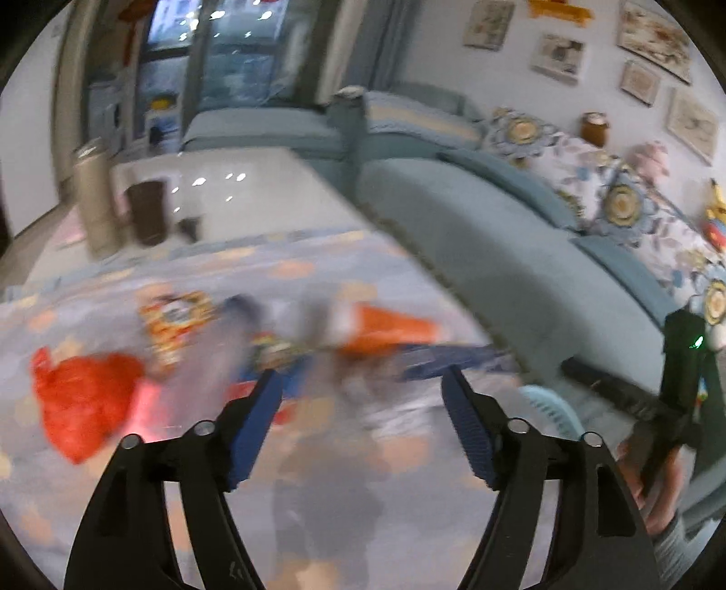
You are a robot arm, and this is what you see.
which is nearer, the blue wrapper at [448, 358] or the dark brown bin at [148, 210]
blue wrapper

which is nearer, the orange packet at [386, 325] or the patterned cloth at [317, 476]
patterned cloth

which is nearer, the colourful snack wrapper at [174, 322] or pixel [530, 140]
colourful snack wrapper at [174, 322]

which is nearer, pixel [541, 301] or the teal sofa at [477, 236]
pixel [541, 301]

